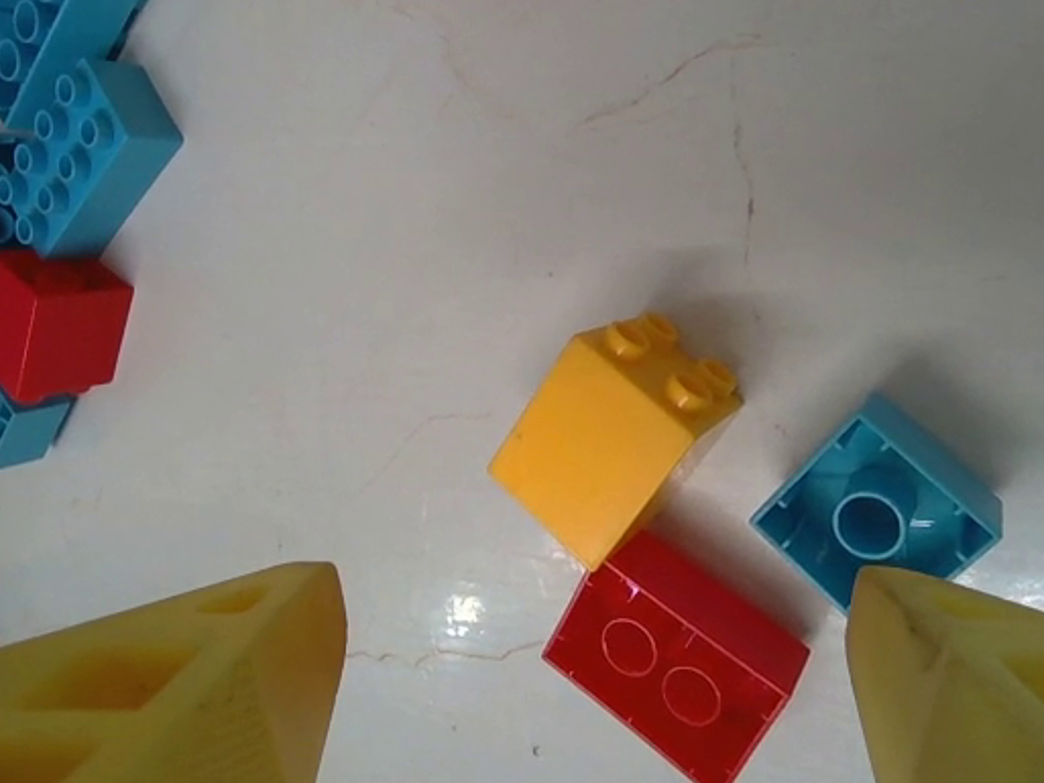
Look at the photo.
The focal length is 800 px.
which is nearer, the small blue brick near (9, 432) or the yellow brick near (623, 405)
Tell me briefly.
That would be the yellow brick.

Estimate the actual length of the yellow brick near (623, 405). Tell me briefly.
I make the yellow brick near (623, 405) about 4.8 centimetres.

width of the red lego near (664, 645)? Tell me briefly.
Best guess: 4.7 centimetres.

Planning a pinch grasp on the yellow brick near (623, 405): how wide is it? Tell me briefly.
Just about 3.1 centimetres.

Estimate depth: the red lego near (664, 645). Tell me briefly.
Depth: 16.9 centimetres.

